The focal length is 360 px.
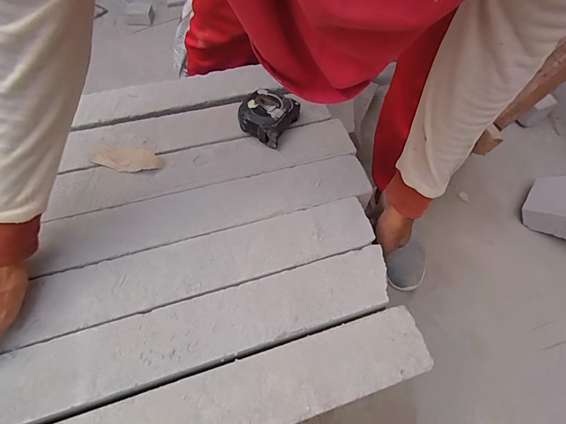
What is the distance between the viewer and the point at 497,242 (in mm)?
924

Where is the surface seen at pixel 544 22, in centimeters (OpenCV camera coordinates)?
(22.6, -16.4, 28.8)

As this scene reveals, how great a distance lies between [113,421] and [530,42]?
53.1 cm

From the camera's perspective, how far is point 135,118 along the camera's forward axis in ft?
1.853

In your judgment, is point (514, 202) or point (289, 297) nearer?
point (289, 297)

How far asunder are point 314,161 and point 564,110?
3.151ft

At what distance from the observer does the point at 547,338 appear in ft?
2.693

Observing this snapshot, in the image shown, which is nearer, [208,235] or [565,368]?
[208,235]

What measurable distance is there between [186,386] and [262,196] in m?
0.244

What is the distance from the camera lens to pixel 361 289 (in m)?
0.447

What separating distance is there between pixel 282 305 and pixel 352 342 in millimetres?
90

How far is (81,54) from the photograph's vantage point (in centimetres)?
33.7

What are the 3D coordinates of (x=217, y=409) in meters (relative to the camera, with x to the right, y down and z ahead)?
(-0.067, 0.199, 0.383)

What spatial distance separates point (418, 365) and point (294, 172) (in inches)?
11.48

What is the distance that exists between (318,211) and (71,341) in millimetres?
325

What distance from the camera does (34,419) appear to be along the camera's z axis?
37.7 cm

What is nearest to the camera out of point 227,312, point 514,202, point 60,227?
point 227,312

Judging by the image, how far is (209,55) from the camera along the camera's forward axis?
74.7cm

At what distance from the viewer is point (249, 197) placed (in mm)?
505

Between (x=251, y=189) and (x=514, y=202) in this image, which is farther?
(x=514, y=202)

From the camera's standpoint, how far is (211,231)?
475 mm

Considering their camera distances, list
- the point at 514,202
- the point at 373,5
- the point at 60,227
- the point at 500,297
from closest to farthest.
the point at 373,5, the point at 60,227, the point at 500,297, the point at 514,202

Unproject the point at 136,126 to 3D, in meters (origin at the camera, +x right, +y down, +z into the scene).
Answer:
(-0.228, -0.135, 0.555)
